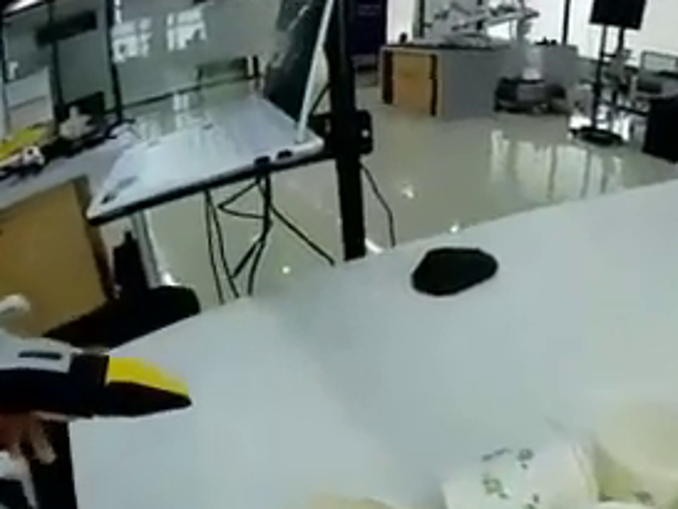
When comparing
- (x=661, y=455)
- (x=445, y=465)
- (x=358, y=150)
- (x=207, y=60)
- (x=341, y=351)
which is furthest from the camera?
(x=207, y=60)

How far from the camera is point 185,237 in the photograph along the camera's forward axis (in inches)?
118.40

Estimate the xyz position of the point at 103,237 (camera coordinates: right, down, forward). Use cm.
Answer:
(-103.1, -11.8, 213.0)

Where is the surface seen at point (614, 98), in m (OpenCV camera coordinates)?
(2.525, -1.642, 4.441)

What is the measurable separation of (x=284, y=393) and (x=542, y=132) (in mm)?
4768

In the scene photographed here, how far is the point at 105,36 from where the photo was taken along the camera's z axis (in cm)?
543.1

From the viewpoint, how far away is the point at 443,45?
4.906 m

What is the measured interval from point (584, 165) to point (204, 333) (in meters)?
3.754

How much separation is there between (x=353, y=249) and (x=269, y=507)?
497mm

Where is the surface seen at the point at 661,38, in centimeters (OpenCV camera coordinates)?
(316.4, -250.6, 448.8)

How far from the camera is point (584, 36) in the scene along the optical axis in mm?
5120

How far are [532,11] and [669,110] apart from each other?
1.992m

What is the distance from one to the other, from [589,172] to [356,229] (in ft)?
10.689

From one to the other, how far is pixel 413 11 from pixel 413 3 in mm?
100

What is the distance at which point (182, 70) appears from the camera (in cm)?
578.3

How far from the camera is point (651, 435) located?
240mm

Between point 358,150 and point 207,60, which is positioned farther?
point 207,60

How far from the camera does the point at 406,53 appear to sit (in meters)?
5.077

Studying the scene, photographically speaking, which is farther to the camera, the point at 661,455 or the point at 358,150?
the point at 358,150

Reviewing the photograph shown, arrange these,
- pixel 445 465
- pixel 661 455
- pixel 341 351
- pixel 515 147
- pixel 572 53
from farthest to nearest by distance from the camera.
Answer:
1. pixel 572 53
2. pixel 515 147
3. pixel 341 351
4. pixel 445 465
5. pixel 661 455

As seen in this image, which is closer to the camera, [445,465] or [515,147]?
[445,465]

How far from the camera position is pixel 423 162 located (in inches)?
149.44

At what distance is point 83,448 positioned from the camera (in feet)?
1.340
